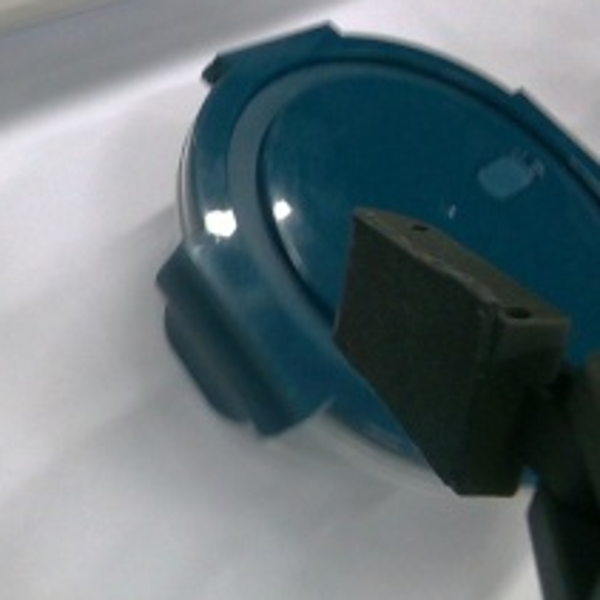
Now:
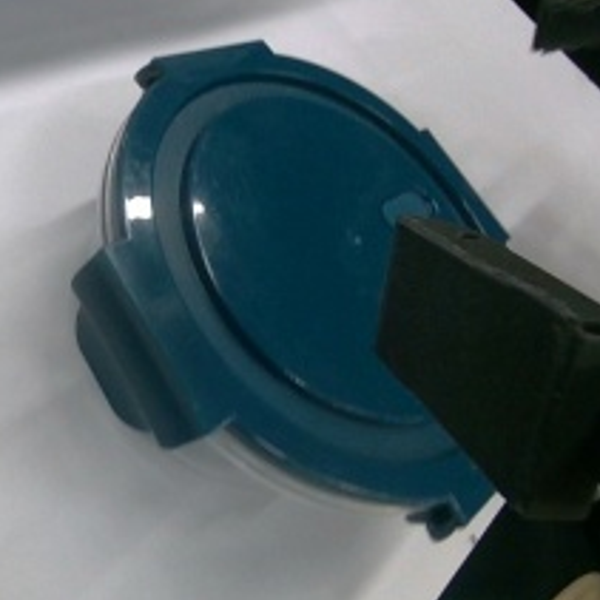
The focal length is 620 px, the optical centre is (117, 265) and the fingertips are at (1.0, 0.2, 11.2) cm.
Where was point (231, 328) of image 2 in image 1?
[321, 310]
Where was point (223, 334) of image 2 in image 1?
[313, 317]
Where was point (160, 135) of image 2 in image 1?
[231, 128]
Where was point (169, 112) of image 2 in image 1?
[237, 105]
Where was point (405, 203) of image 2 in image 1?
[503, 168]
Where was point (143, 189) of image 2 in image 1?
[218, 182]
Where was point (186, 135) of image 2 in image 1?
[257, 125]
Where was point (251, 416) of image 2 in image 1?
[353, 398]
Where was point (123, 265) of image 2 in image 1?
[204, 258]
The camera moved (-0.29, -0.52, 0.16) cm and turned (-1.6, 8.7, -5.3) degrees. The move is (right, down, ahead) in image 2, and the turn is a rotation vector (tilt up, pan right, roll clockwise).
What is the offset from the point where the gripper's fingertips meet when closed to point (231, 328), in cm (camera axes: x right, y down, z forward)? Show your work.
In image 1: (321, 310)
Lens distortion: small
Corrected for the turn = (321, 310) rotated by (1.6, -8.7, 5.3) degrees = (217, 305)
Disparity in y = 305 - 328 = -23 px
Pixels from centre = 305 - 265 = 40 px
Depth = (focal length * move down - pixels from centre * move ahead) / disparity = (620 * (-0.52) - 40 * 0.16) / (-23) = (-322.4 - 6.4) / (-23) = -328.8 / (-23) = 14.3 cm
Right of the camera = (x - centre x) * depth / focal length = (231 - 117) * 14.3 / 620 = 2.6 cm
Down from the camera = (y - centre y) * depth / focal length = (328 - 265) * 14.3 / 620 = 1.5 cm
From the fingertips = (right, down, depth) - fingertips = (2.6, 1.5, 14.3) - (1.0, 0.2, 11.2) = (1.6, 1.3, 3.1) cm
Would the fingertips close on that exact spot? no
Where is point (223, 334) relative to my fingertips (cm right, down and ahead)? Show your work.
In image 1: (313, 317)
Lens distortion: small
Corrected for the turn = (313, 317) rotated by (1.6, -8.7, 5.3) degrees = (209, 311)
Disparity in y = 311 - 334 = -23 px
Pixels from centre = 311 - 265 = 46 px
Depth = (focal length * move down - pixels from centre * move ahead) / disparity = (620 * (-0.52) - 46 * 0.16) / (-23) = (-322.4 - 7.36) / (-23) = -329.76 / (-23) = 14.3 cm
Right of the camera = (x - centre x) * depth / focal length = (223 - 117) * 14.3 / 620 = 2.4 cm
Down from the camera = (y - centre y) * depth / focal length = (334 - 265) * 14.3 / 620 = 1.6 cm
From the fingertips = (right, down, depth) - fingertips = (2.4, 1.6, 14.3) - (1.0, 0.2, 11.2) = (1.4, 1.4, 3.1) cm
Would the fingertips close on that exact spot? no
